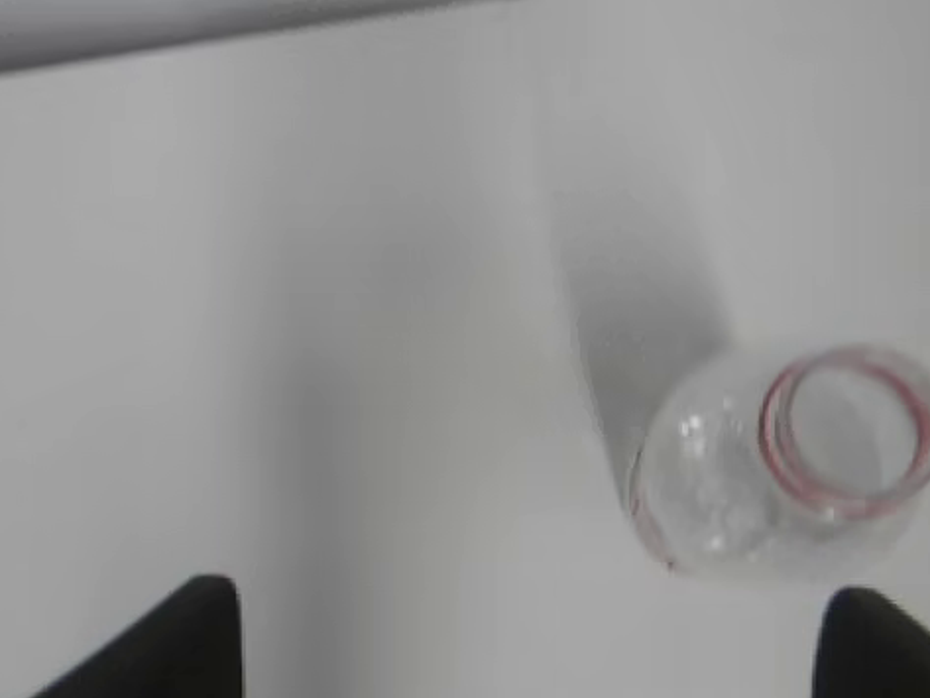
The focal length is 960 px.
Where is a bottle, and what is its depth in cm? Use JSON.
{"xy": [779, 465], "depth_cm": 38.3}
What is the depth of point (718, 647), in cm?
36.7
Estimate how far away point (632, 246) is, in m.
0.415
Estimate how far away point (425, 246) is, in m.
0.421
